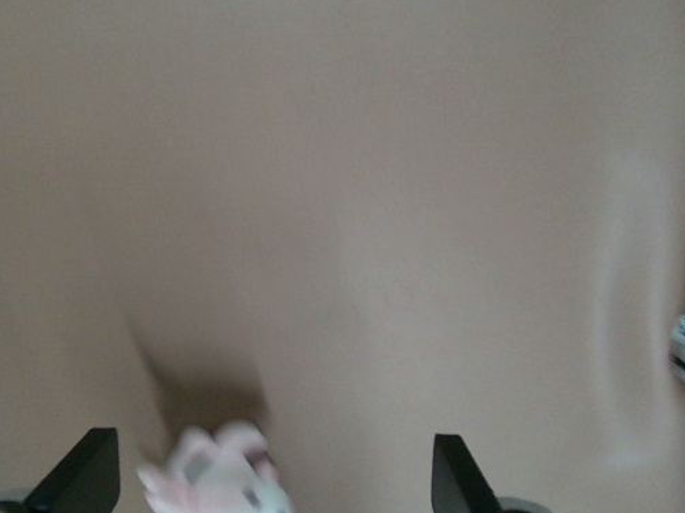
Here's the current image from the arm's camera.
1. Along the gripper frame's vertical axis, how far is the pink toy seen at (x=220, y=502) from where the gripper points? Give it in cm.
down by 17.8 centimetres
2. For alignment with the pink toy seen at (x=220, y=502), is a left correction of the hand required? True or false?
true
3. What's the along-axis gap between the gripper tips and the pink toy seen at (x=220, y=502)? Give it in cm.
29.8 centimetres
